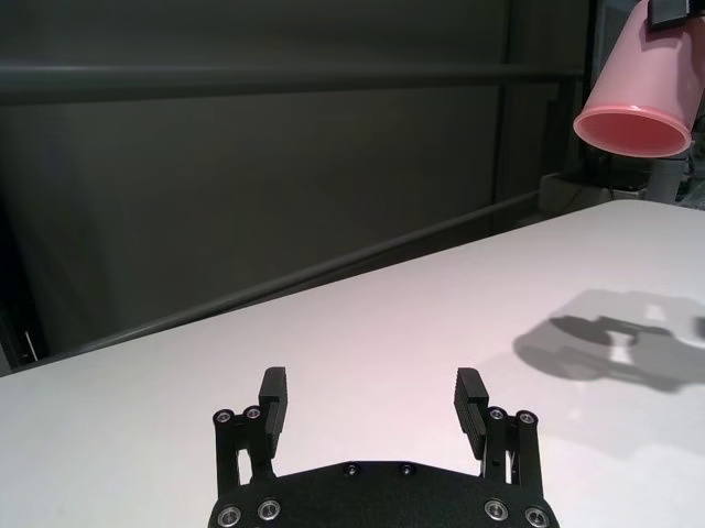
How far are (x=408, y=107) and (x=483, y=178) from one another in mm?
448

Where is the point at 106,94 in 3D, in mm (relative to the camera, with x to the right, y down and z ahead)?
(-292, -204, 515)

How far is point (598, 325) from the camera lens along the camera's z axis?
39.2cm

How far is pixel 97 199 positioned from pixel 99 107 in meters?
0.150

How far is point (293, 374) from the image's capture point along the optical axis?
339 millimetres

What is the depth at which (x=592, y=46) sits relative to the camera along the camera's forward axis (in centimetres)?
92.0

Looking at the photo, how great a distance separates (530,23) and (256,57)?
1.017 meters

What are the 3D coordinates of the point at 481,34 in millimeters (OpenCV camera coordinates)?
(390, -671, 1254)

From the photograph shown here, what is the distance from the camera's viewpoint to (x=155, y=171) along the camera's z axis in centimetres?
77.1

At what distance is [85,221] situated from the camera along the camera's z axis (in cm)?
72.2

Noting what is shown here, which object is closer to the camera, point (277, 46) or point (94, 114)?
point (94, 114)

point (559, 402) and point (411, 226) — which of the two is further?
point (411, 226)

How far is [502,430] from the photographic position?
136 mm

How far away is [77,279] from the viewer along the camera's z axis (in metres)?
0.741

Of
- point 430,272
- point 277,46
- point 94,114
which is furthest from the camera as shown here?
point 277,46

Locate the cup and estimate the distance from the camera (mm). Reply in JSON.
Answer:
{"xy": [639, 94], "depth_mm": 252}

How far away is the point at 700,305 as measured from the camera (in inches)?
16.52

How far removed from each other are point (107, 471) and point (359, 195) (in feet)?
3.036
